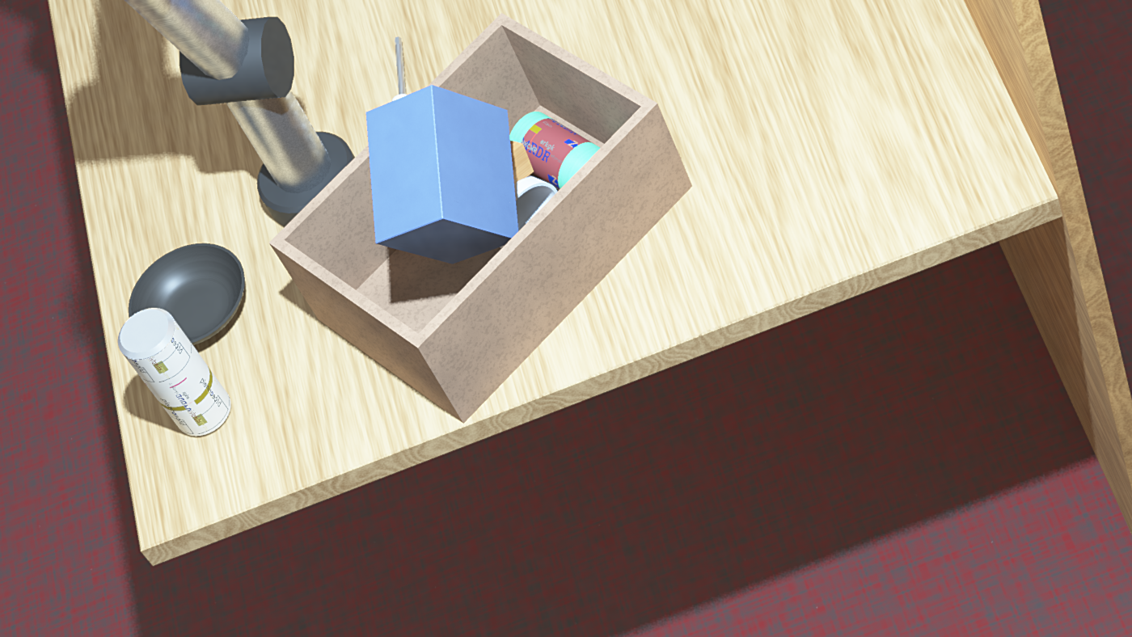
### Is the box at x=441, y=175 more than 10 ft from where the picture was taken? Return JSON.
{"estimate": false}

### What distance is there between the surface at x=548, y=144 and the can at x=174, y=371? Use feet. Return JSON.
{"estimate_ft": 1.3}

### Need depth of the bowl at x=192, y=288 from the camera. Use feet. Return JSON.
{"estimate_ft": 8.2}

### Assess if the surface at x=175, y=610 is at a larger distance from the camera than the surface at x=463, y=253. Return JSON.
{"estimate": true}

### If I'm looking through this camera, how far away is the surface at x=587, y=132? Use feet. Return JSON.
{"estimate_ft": 8.1}

